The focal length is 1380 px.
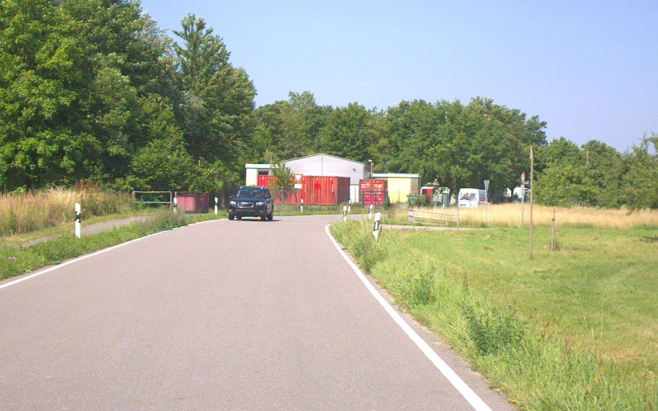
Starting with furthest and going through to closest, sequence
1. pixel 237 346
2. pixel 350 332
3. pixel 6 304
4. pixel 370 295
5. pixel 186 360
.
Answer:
1. pixel 370 295
2. pixel 6 304
3. pixel 350 332
4. pixel 237 346
5. pixel 186 360

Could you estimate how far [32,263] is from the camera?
80.5 ft

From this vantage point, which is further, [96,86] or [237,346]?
[96,86]

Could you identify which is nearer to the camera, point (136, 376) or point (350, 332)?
point (136, 376)

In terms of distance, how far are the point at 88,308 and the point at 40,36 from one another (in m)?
59.6

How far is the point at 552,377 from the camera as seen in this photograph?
32.8 feet

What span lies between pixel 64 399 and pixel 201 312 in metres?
6.97

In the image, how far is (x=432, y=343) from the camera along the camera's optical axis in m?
14.1

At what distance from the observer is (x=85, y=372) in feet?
36.9

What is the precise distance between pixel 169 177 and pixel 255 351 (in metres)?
65.4

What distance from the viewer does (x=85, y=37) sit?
247ft

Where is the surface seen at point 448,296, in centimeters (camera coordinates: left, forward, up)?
(-144, 1667, -109)

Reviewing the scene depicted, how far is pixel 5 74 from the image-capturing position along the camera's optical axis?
249ft

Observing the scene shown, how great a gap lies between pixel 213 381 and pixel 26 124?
213 feet

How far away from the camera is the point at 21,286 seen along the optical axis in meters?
21.0

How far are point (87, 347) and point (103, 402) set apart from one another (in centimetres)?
333

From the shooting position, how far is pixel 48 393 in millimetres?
10147

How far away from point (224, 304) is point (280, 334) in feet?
12.4

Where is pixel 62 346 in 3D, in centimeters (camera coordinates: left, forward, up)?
(255, 1317, -134)

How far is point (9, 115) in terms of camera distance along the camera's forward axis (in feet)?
243

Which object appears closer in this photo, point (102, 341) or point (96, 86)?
point (102, 341)

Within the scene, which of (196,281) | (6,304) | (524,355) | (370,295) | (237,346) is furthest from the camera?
(196,281)

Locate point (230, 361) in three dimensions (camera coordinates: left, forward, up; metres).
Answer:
(0.85, 12.01, -1.35)
